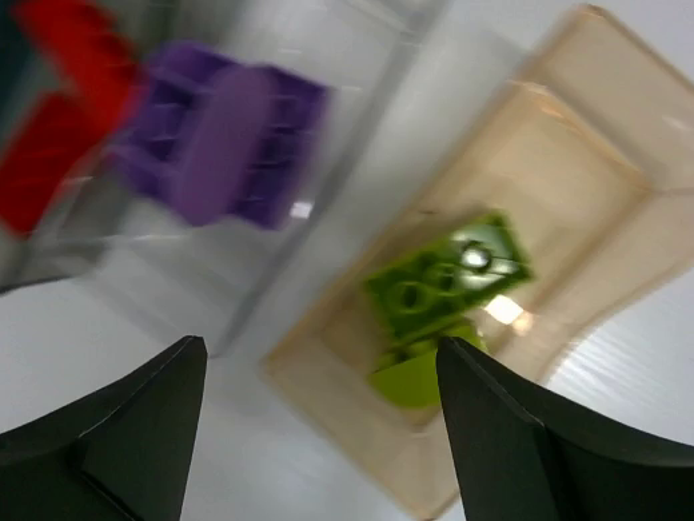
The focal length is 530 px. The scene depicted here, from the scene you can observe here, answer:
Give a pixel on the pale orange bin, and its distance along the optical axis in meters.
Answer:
(601, 92), 0.204 meters

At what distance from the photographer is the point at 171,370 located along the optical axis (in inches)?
4.58

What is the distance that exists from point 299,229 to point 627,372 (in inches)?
6.22

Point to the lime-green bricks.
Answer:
(442, 282)

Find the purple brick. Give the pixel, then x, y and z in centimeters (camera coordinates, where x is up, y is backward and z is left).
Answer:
(219, 148), at (4.0, -18.7, 4.6)

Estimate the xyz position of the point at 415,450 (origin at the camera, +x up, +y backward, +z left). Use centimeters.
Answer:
(-6.9, -19.0, -2.5)

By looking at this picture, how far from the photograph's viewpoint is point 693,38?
0.222 meters

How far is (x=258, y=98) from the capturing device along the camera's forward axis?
0.633 feet

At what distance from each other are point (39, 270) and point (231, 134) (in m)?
0.095

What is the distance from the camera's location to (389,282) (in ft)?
0.713

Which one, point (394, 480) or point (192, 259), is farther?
point (192, 259)

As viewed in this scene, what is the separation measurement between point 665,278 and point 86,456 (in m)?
0.176

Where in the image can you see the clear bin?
[354,6]

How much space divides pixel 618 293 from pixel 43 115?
0.245 m

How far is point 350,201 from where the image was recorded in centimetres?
23.9

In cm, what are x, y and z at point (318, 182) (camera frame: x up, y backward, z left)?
(3.5, -23.9, 1.3)

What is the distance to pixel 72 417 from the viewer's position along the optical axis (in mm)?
87

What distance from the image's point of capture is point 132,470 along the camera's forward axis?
9.2cm

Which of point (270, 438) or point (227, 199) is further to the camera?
point (270, 438)

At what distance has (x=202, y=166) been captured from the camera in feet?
0.604

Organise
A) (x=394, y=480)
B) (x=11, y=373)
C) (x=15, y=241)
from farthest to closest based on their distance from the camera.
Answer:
(x=11, y=373) → (x=15, y=241) → (x=394, y=480)
